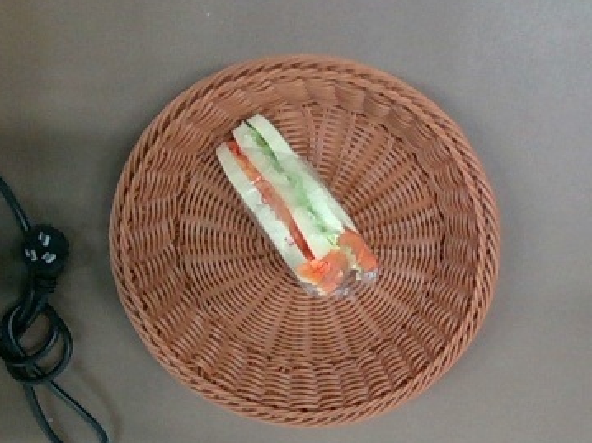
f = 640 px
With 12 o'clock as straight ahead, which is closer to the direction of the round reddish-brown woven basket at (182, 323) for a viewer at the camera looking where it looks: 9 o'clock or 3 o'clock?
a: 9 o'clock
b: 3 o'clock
a: 9 o'clock
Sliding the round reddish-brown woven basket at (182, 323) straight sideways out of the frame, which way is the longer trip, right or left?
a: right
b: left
a: right
